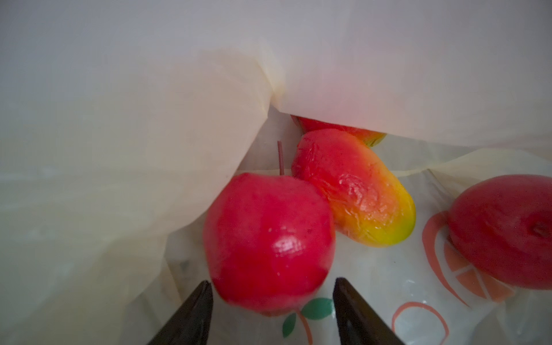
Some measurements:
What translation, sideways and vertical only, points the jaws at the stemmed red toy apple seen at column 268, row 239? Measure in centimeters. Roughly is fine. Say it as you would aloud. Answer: Zero centimetres left / three centimetres up
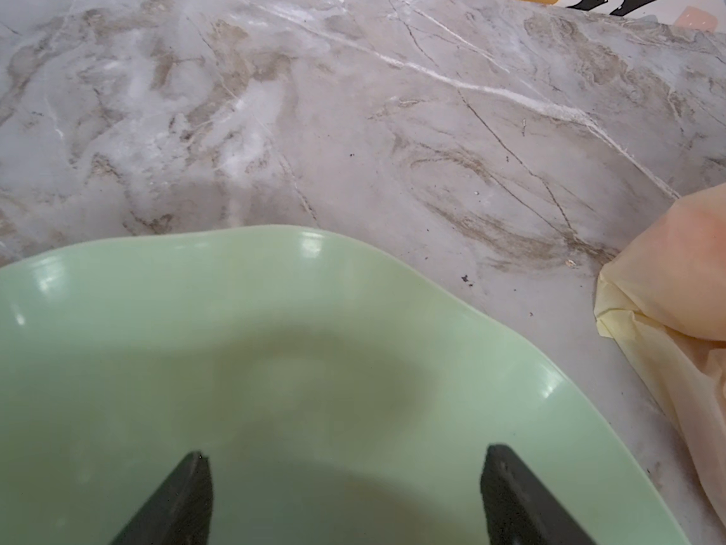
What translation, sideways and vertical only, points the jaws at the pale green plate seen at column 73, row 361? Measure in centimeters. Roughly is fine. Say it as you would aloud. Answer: Seven centimetres left / one centimetre up
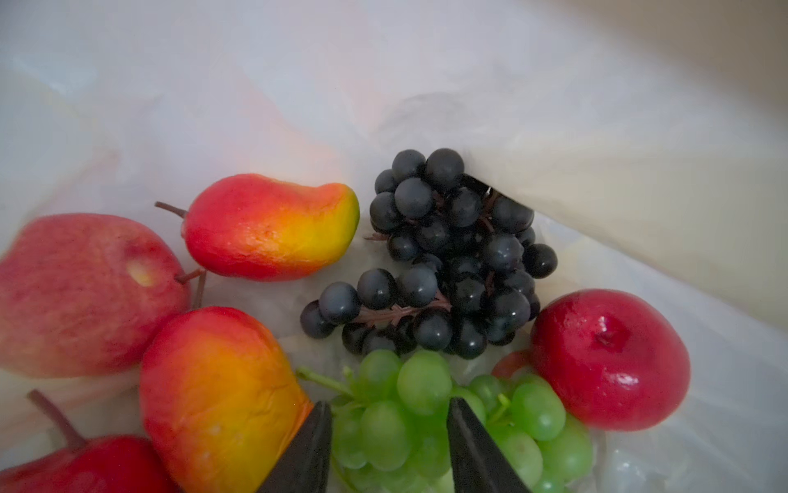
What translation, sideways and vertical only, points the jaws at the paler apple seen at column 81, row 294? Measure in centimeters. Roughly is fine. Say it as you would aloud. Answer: Eleven centimetres left / three centimetres up
